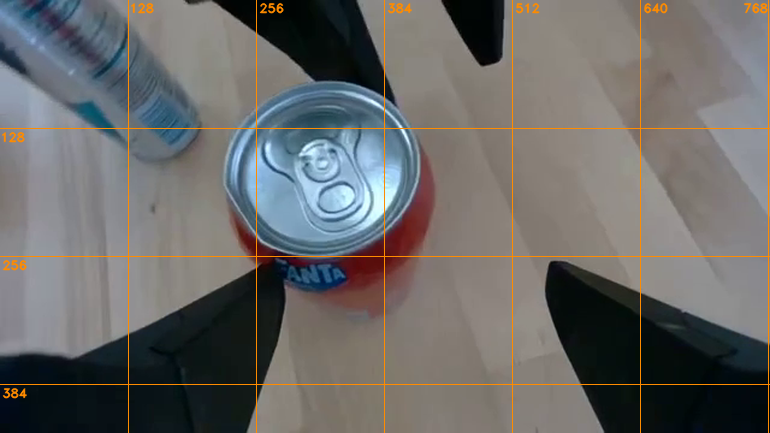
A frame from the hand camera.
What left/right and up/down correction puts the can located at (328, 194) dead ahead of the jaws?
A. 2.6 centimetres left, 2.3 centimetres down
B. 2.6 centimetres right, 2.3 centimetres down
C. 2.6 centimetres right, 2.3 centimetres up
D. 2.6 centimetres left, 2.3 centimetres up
D
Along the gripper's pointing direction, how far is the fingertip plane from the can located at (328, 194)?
0.9 centimetres
